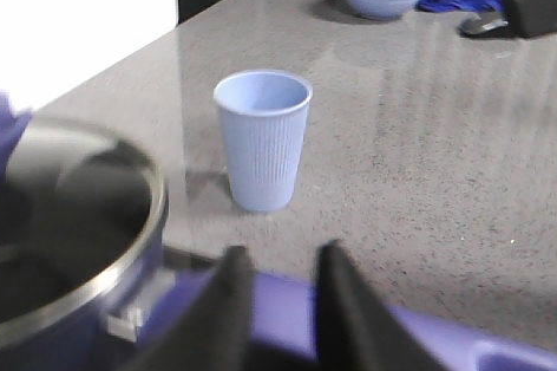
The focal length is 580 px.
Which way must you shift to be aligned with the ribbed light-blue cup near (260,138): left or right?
left
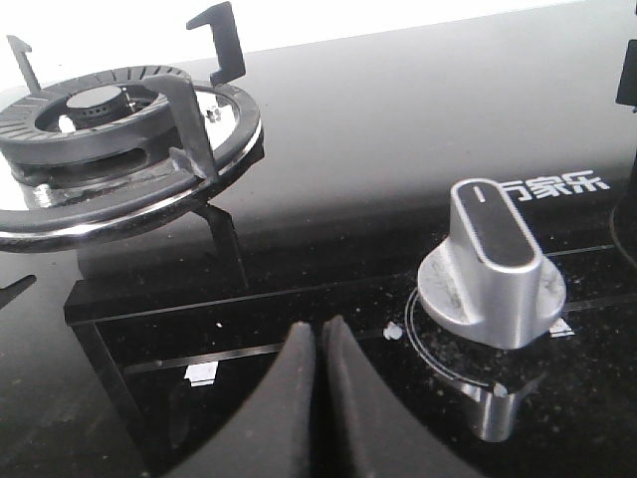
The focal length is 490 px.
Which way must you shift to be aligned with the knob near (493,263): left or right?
right
